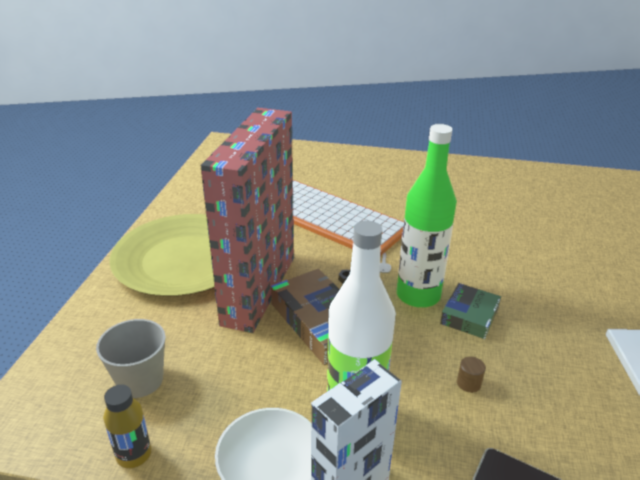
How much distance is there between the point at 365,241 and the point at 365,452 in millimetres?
226

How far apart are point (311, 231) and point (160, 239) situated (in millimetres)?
290

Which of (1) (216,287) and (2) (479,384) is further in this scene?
(1) (216,287)

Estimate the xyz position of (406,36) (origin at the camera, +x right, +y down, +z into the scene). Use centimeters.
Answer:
(60.0, -141.2, 400.8)

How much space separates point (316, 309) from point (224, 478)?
298mm

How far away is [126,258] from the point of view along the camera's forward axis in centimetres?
103.9

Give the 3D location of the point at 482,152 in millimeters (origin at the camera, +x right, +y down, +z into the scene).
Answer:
(908, -489, 3228)

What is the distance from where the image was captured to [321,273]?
37.93 inches

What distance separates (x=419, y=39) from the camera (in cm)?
403.8

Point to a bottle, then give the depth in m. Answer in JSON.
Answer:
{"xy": [360, 311], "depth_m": 0.631}

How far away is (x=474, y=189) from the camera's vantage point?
129.2 centimetres

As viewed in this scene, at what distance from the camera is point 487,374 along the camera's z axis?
2.746 feet

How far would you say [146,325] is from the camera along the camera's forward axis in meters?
0.814

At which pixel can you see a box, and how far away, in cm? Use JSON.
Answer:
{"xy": [250, 216], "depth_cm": 80.1}

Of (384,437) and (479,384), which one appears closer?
(384,437)

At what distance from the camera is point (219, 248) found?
82.3cm

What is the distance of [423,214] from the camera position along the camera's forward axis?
2.821ft

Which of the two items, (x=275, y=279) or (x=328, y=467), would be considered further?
(x=275, y=279)

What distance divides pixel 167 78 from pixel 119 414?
3.523 metres
